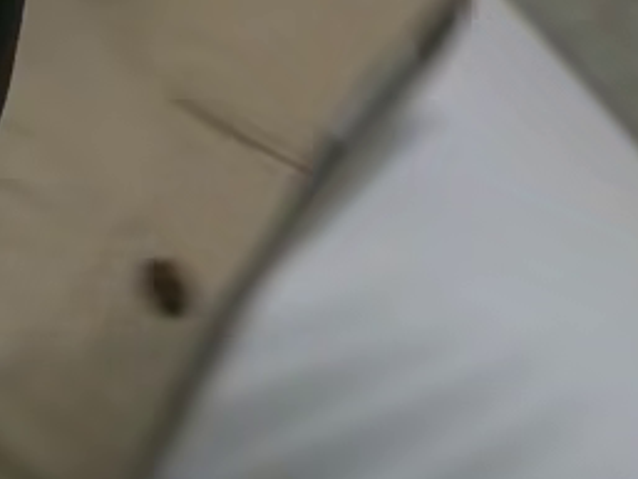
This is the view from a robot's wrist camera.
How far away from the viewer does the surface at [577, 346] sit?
45.7 cm

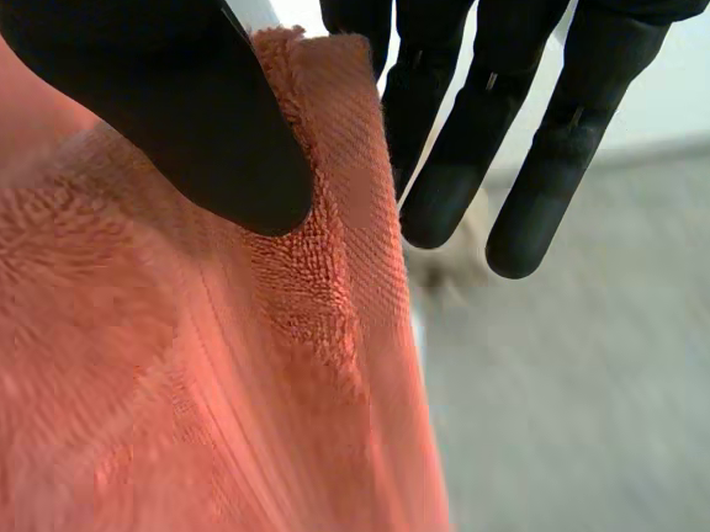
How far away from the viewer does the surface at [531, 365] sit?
66.0 cm

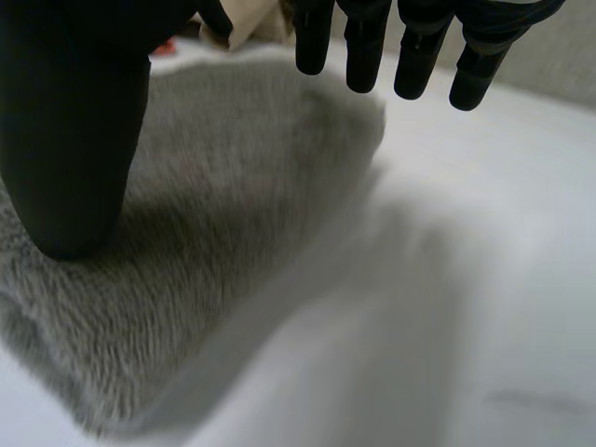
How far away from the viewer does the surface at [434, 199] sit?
24.5 cm

